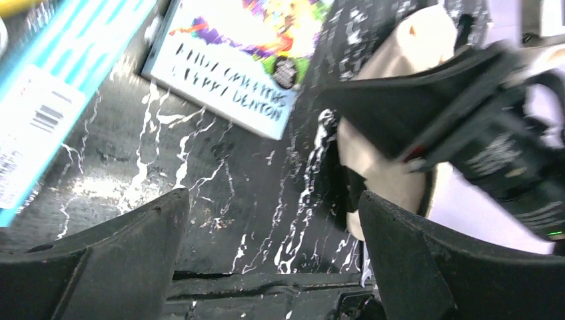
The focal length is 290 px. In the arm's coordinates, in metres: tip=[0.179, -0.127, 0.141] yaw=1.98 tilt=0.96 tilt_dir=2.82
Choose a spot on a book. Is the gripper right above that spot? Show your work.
Book: at (232, 51)
Going straight down, the gripper lands at: (170, 160)
Offset right in the picture ≈ 0.048 m
Offset up in the picture ≈ 0.087 m
Picture right, in the arm's axes = (cos(yaw), sin(yaw)) = (cos(1.98), sin(1.98)) = (-0.398, 0.917)
Picture up, in the arm's axes = (-sin(yaw), cos(yaw)) = (-0.917, -0.398)
Move = offset right × picture right + offset up × picture up = 0.048 × (-0.398, 0.917) + 0.087 × (-0.917, -0.398) = (-0.099, 0.009) m
Target = tip + move = (0.179, -0.127) + (-0.099, 0.009) = (0.080, -0.118) m
Distance to move = √((-0.099)² + 0.009²) = 0.099 m
Lined up (within 0.02 m)? 0.099 ≥ 0.02, so no
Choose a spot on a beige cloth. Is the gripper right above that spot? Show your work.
Beige cloth: at (422, 43)
Going straight down, the gripper lands at: (170, 160)
Offset right in the picture ≈ 0.397 m
Offset up in the picture ≈ 0.135 m
Picture right, in the arm's axes = (cos(yaw), sin(yaw)) = (cos(1.98), sin(1.98)) = (-0.398, 0.917)
Picture up, in the arm's axes = (-sin(yaw), cos(yaw)) = (-0.917, -0.398)
Move = offset right × picture right + offset up × picture up = 0.397 × (-0.398, 0.917) + 0.135 × (-0.917, -0.398) = (-0.282, 0.310) m
Target = tip + move = (0.179, -0.127) + (-0.282, 0.310) = (-0.103, 0.183) m
Distance to move = √((-0.282)² + 0.310²) = 0.419 m
Lined up (within 0.02 m)? 0.419 ≥ 0.02, so no
